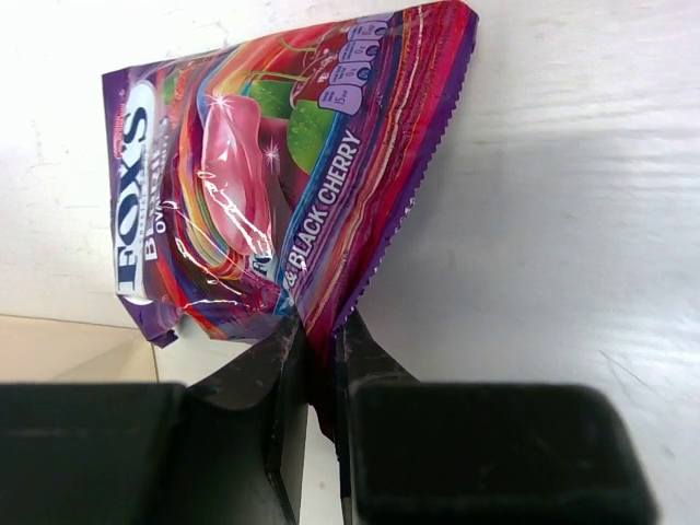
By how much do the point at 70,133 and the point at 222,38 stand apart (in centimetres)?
11.1

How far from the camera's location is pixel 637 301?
5.01 inches

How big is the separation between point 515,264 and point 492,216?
0.017m

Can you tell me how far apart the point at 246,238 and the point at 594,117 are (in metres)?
0.111

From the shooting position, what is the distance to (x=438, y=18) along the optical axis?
0.385 ft

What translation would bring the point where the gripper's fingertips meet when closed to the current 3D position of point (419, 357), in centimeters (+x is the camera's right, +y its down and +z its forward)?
(3.4, 1.7, 1.1)

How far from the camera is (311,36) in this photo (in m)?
0.131

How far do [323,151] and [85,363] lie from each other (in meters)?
0.151

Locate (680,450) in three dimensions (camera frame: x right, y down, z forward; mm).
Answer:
(102, 55, 129)

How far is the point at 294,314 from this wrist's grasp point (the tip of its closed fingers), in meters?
0.023

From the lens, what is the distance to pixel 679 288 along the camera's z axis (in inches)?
4.80

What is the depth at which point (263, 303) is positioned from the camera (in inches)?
5.52

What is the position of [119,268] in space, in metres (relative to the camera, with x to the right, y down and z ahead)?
(-0.093, 0.001, 0.178)

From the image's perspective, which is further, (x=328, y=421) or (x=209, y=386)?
(x=328, y=421)

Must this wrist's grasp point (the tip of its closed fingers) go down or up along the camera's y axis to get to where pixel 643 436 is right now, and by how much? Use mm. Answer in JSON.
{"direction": "down", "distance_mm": 36}

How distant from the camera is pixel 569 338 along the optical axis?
13.7cm

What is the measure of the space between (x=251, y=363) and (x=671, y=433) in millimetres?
129

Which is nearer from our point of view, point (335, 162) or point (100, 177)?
point (335, 162)

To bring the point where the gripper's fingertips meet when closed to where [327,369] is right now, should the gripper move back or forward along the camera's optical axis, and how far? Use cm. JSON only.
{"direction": "back", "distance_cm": 2.6}

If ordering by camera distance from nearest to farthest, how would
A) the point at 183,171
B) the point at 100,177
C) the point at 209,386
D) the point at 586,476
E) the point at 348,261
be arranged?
1. the point at 586,476
2. the point at 209,386
3. the point at 348,261
4. the point at 183,171
5. the point at 100,177

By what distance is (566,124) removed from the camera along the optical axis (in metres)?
0.127

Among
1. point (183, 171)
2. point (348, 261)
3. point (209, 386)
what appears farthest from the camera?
point (183, 171)

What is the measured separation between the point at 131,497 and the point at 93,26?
243 mm

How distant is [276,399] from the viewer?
7.7 centimetres

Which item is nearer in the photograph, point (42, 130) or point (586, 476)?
point (586, 476)

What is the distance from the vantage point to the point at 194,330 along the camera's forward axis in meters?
0.209

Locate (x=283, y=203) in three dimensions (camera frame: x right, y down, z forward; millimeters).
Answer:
(-17, -19, 128)
